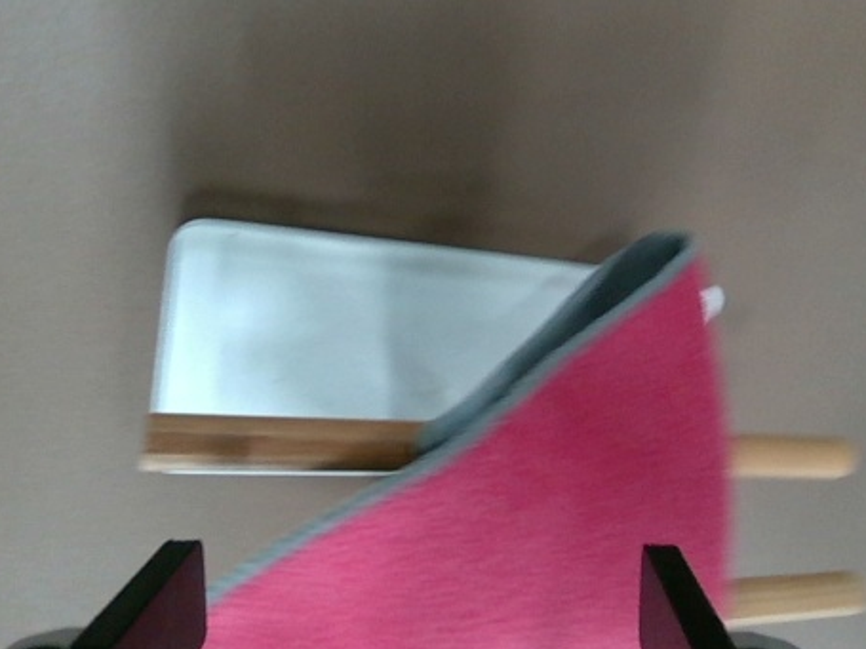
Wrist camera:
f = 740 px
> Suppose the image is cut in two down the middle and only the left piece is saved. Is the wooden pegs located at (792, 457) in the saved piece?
no
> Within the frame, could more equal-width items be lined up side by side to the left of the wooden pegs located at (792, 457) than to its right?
yes
